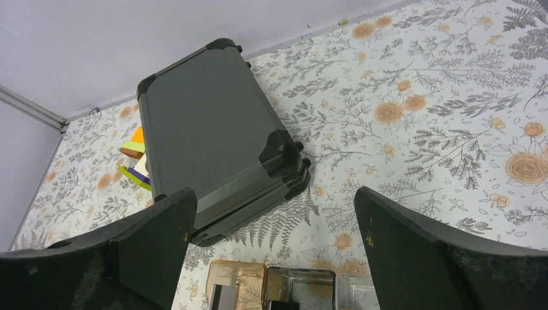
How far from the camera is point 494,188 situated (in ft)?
1.09

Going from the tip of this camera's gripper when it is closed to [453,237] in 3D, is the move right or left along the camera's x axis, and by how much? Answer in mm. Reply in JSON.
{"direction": "right", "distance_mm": 51}

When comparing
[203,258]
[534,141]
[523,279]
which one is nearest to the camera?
[523,279]

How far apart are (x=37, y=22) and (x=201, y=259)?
2.005 ft

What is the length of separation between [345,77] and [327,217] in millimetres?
257

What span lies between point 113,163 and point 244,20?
440 millimetres

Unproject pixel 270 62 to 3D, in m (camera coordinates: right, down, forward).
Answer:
(-0.013, -0.204, 0.599)

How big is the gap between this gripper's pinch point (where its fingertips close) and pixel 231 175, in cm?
21.6

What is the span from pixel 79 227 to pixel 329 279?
54.6cm

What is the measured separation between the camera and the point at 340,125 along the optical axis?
456mm

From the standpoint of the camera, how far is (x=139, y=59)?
67.4 cm

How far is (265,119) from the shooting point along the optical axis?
1.277ft

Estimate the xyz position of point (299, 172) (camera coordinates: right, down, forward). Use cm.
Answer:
(3.1, 1.9, 37.6)

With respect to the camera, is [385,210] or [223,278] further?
[223,278]

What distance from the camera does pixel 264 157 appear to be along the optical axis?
0.35 metres

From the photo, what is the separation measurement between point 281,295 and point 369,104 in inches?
12.35

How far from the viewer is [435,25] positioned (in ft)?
1.56

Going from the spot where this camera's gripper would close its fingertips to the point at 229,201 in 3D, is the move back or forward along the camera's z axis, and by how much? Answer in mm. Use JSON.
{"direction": "forward", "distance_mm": 213}

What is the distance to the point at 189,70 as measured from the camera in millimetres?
510

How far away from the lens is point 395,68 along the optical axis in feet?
1.53

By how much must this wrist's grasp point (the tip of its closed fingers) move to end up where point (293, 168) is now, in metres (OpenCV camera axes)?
(0.023, -0.005, 0.216)

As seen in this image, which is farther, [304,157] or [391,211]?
[304,157]

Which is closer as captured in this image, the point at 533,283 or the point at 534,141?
the point at 533,283

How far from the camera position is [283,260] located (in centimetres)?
39.0

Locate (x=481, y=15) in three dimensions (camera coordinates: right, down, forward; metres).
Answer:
(0.334, -0.232, 0.450)

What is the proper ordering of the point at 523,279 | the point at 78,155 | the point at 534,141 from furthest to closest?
the point at 78,155, the point at 534,141, the point at 523,279

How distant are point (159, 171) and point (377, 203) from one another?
0.35m
